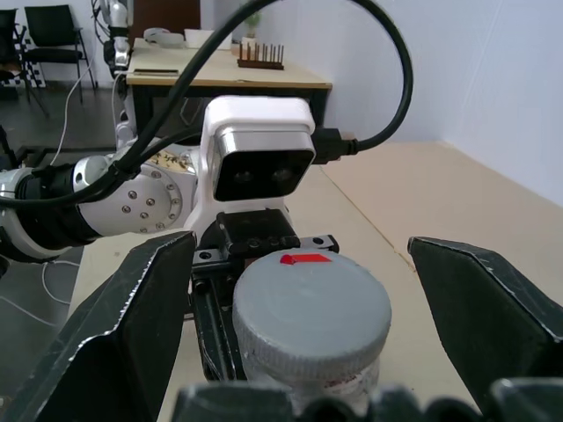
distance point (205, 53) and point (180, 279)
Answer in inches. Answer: Approximately 4 in
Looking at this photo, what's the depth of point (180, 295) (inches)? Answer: Approximately 3 in
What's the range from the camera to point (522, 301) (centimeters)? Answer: Approximately 6 cm
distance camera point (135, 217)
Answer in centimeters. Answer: Approximately 24 cm
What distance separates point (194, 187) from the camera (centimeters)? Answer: Approximately 24 cm
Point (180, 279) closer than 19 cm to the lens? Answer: Yes
